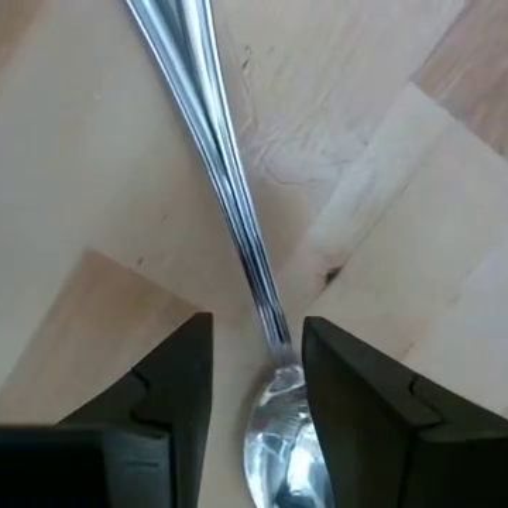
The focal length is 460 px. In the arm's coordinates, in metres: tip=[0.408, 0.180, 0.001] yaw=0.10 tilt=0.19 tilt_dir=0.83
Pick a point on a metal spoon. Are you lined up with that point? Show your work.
Metal spoon: pixel (288, 479)
Going straight down, the gripper lands at: (253, 320)
Error right in the image ≈ 0.010 m
Error up in the image ≈ -0.046 m
Image right, in the arm's axes = (cos(yaw), sin(yaw)) = (cos(0.10), sin(0.10)) = (0.995, 0.100)
Image up, in the arm's axes = (-sin(yaw), cos(yaw)) = (-0.100, 0.995)
Move = error right × image right + error up × image up = 0.010 × (0.995, 0.100) + (-0.046) × (-0.100, 0.995) = (0.015, -0.045) m
Goal = tip + move = (0.408, 0.180) + (0.015, -0.045) = (0.423, 0.135) m
Distance to move = √(0.015² + (-0.045)²) = 0.047 m
Lined up (within 0.02 m)? 0.047 ≥ 0.02, so no
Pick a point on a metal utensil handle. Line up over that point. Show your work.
Metal utensil handle: pixel (196, 83)
Going straight down, the gripper lands at: (253, 320)
Error right in the image ≈ -0.014 m
Error up in the image ≈ 0.057 m
Image right, in the arm's axes = (cos(yaw), sin(yaw)) = (cos(0.10), sin(0.10)) = (0.995, 0.100)
Image up, in the arm's axes = (-sin(yaw), cos(yaw)) = (-0.100, 0.995)
Move = error right × image right + error up × image up = -0.014 × (0.995, 0.100) + 0.057 × (-0.100, 0.995) = (-0.020, 0.055) m
Goal = tip + move = (0.408, 0.180) + (-0.020, 0.055) = (0.388, 0.235) m
Distance to move = √((-0.020)² + 0.055²) = 0.059 m
Lined up to begin with (within 0.02 m)? 0.059 ≥ 0.02, so no
